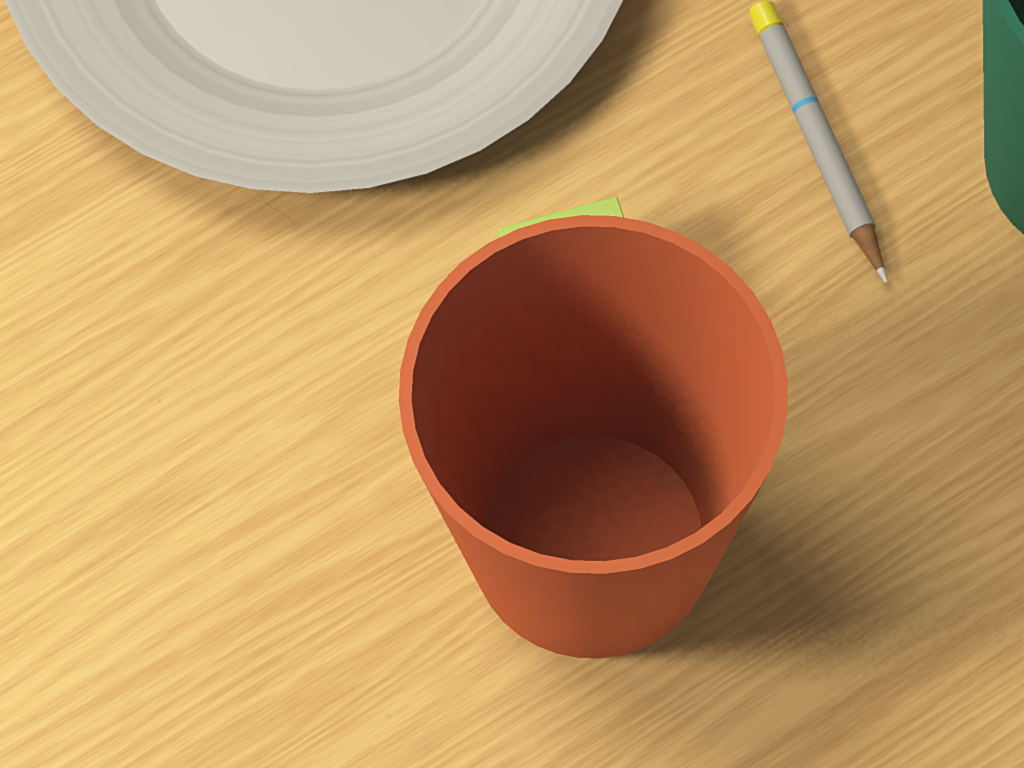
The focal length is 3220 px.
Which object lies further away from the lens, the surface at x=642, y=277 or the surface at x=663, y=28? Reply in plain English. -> I think the surface at x=663, y=28.
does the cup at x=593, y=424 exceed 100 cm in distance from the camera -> No
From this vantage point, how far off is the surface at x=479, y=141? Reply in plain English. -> It's roughly 87.4 cm from the lens.
